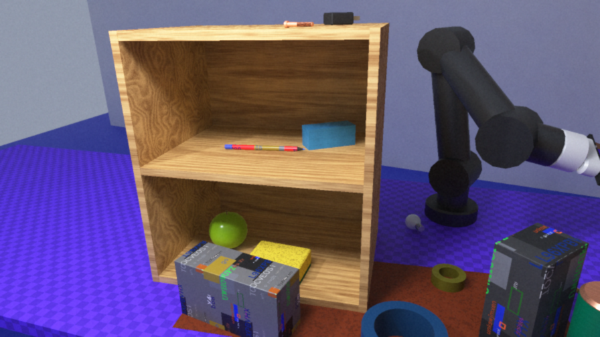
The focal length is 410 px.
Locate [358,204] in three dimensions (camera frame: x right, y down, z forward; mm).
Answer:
(122, 76, 845)

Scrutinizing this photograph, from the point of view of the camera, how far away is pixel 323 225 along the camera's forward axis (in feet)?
2.80

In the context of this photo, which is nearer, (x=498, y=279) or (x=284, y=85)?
(x=498, y=279)

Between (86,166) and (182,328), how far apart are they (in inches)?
34.01

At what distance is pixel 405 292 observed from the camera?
0.67 metres

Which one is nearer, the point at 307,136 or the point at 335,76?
the point at 307,136

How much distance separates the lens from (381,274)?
2.335 feet

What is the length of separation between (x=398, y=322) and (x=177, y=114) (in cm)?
49.8

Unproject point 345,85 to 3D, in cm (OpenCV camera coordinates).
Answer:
(8.5, -15.6, 76.5)

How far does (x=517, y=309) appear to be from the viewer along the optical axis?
505mm

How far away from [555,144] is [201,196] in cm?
64.1

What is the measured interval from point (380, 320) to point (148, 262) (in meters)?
0.45

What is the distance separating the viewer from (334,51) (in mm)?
748

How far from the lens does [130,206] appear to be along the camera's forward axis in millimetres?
989

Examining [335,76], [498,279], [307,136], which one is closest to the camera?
[498,279]

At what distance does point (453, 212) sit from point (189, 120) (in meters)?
0.57

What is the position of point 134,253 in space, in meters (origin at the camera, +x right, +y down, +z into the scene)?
(-0.323, 0.166, 0.790)

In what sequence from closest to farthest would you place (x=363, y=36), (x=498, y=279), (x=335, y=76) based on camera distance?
(x=363, y=36), (x=498, y=279), (x=335, y=76)

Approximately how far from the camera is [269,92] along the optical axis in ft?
2.64

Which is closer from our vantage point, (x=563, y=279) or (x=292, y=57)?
(x=563, y=279)

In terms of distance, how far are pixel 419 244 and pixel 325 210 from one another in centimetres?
20.2

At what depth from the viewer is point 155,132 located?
0.66 meters

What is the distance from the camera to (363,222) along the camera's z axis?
56.7 centimetres
